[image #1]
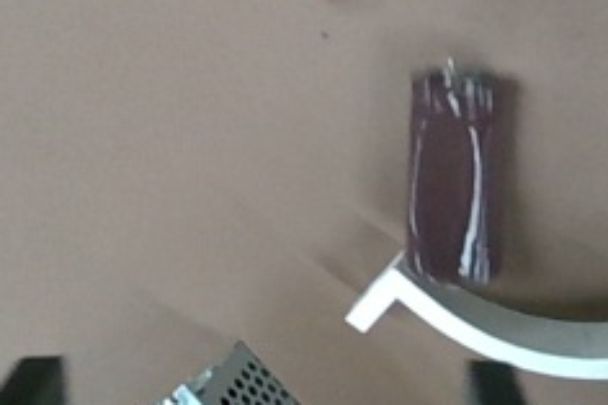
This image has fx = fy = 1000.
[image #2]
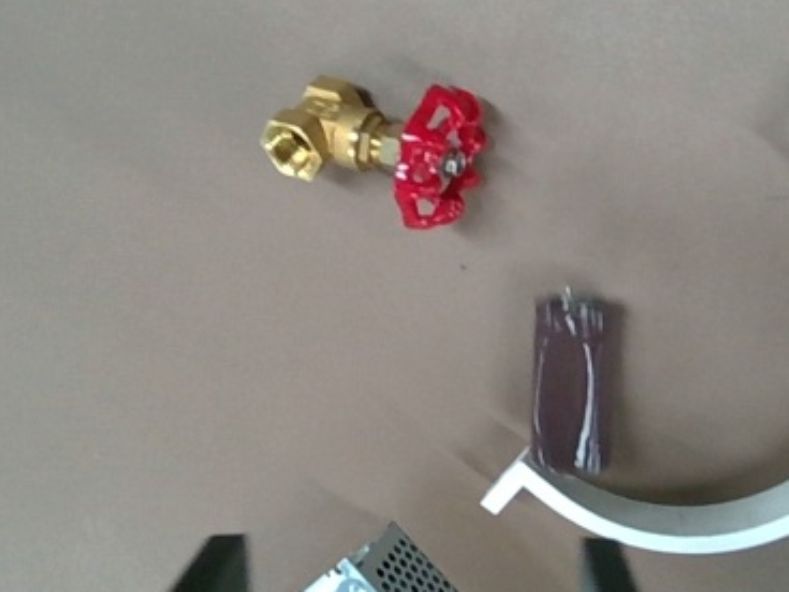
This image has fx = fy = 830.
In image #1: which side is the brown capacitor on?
right
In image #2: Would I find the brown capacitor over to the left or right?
right
